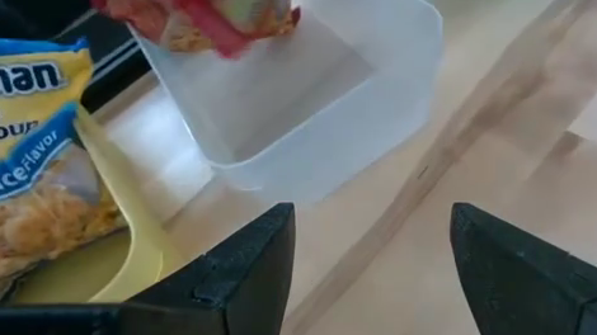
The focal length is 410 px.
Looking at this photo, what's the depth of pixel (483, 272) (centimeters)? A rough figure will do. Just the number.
8

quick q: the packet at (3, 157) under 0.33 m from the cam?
yes

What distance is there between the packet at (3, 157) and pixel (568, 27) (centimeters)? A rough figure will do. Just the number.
32

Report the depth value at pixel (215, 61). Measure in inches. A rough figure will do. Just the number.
12

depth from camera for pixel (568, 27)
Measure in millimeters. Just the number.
238

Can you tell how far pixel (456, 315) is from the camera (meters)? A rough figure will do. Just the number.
0.17

